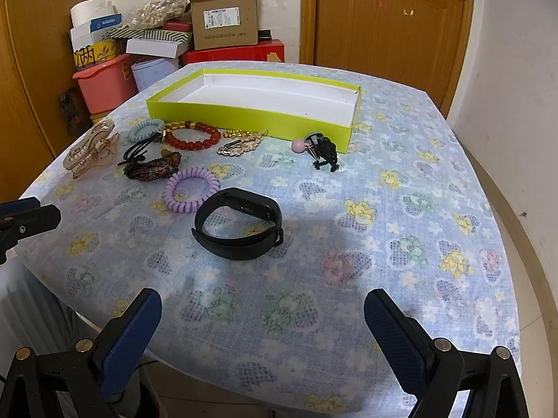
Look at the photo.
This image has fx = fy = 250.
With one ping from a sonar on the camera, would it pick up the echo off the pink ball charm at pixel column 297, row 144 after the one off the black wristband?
yes

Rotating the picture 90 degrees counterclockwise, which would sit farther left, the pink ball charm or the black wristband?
the pink ball charm

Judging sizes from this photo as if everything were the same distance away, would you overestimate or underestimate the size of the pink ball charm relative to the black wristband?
underestimate

